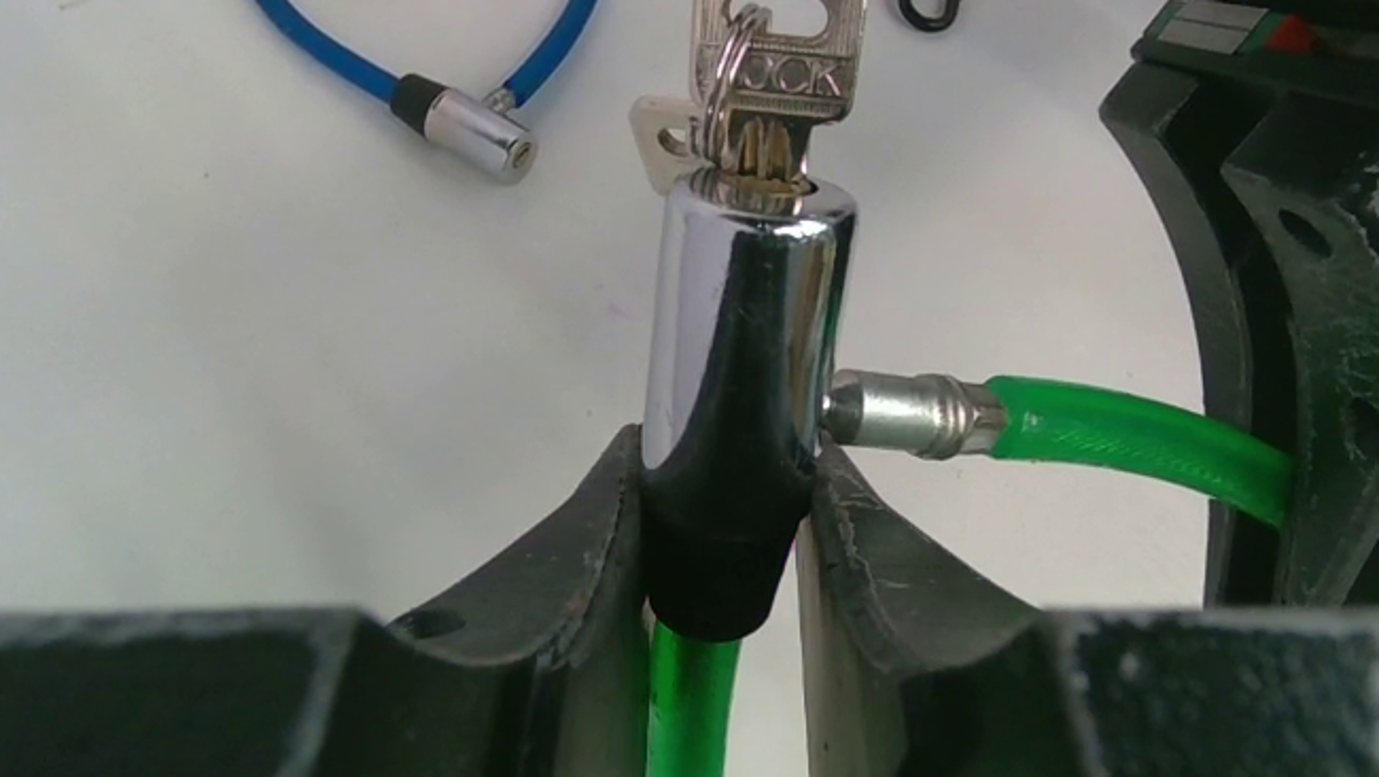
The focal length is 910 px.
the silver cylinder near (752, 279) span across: 2.0 centimeters
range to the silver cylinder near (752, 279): 9.8 centimeters
